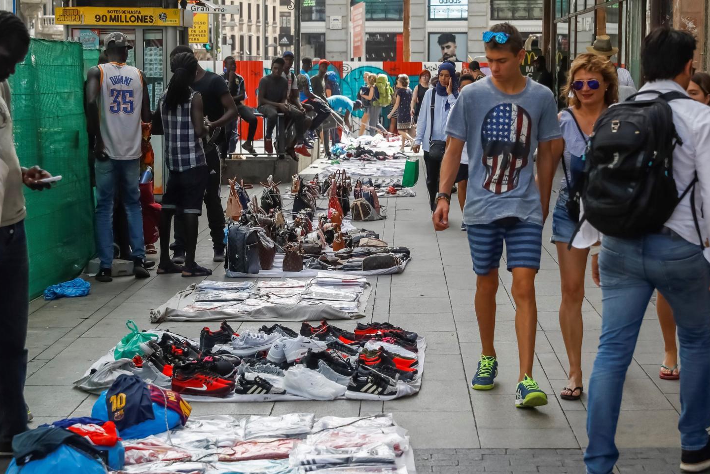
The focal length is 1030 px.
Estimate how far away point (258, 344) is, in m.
6.57
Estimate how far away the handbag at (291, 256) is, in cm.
961.7
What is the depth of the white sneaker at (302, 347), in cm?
630.1
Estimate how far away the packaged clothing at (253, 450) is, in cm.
470.7
